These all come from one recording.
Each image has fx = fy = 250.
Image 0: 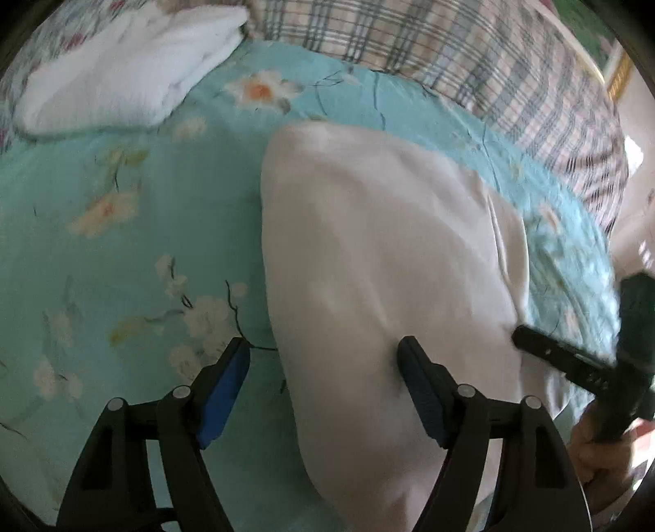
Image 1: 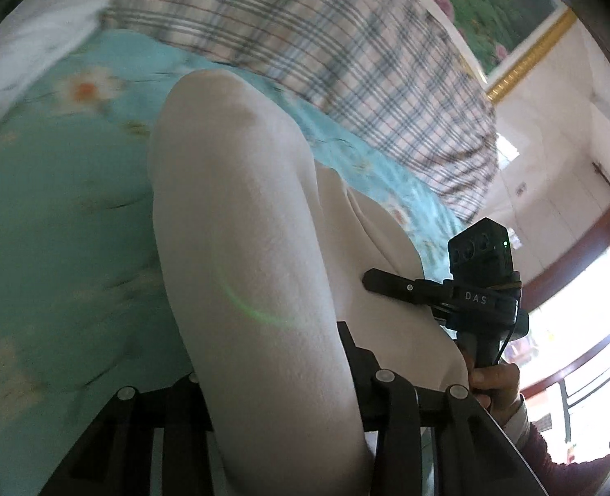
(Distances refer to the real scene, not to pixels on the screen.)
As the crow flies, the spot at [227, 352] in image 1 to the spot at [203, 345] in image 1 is 0.010 metres.
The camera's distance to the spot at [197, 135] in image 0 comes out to 0.207 metres.
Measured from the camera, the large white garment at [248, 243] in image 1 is 0.083 metres away.
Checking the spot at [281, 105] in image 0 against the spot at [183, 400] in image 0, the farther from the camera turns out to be the spot at [281, 105] in image 0.
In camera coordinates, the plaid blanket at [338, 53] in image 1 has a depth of 0.355 metres.
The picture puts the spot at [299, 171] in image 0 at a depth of 0.143 metres.
